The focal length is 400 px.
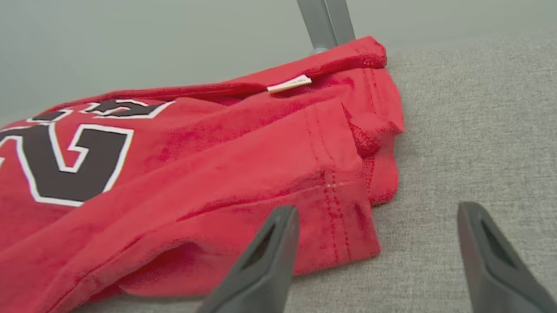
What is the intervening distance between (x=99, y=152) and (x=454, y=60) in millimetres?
215

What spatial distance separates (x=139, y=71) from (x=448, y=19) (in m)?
0.553

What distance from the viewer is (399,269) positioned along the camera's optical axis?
0.143 meters

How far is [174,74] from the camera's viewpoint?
0.780 meters

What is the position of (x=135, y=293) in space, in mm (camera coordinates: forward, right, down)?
(172, -57, 55)

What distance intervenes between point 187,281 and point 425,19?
52.2cm

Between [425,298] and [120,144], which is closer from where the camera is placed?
[425,298]

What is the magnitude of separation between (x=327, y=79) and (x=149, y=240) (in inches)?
6.40

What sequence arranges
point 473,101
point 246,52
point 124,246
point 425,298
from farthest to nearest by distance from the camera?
point 246,52, point 473,101, point 124,246, point 425,298

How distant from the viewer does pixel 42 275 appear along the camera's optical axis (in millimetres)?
181

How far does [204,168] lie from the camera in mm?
171

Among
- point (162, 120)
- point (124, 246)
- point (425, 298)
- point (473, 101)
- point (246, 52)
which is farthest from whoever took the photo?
point (246, 52)

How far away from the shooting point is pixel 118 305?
187 millimetres

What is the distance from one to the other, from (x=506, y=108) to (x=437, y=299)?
0.117 metres

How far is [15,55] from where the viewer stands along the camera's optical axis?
0.879m

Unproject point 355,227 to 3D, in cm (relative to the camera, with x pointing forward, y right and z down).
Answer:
(14.4, 2.8, 2.6)

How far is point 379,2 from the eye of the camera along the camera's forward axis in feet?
1.857

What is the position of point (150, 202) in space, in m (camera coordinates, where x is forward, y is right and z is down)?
(0.169, -0.049, 0.018)

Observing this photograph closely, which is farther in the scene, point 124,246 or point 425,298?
point 124,246

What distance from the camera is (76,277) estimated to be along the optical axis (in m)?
0.166

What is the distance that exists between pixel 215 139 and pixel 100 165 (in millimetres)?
55

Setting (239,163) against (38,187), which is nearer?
(239,163)

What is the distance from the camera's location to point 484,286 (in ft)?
0.245
